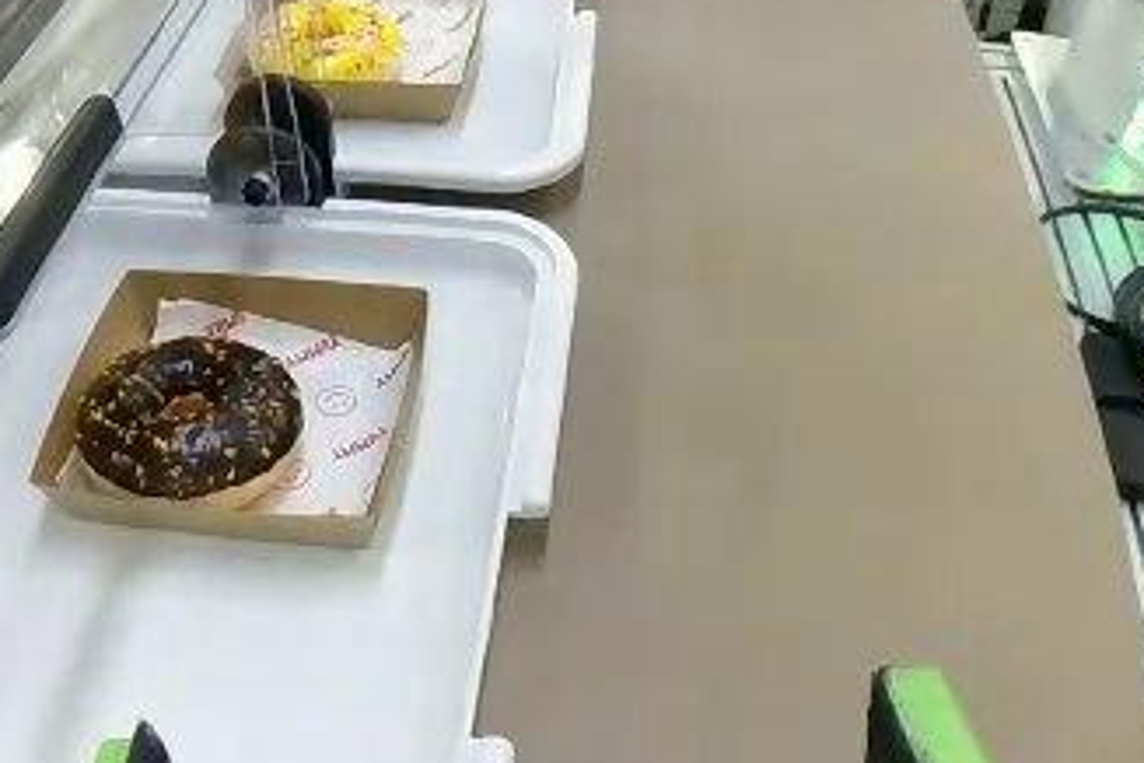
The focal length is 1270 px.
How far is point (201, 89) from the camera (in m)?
0.697
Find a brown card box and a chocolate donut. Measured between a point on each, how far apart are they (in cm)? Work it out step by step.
Brown card box: pixel (365, 313), depth ≈ 56.1 cm
Chocolate donut: pixel (187, 418), depth ≈ 51.1 cm
Difference in the image plane ≈ 8.4 cm
Depth difference = 56.1 − 51.1 = 5.0 cm
Total distance = √(difference in the image plane² + depth difference²) = √(8.4² + 5.0²) = 9.8 cm
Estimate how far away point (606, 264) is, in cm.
61.4
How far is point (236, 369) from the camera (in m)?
0.527
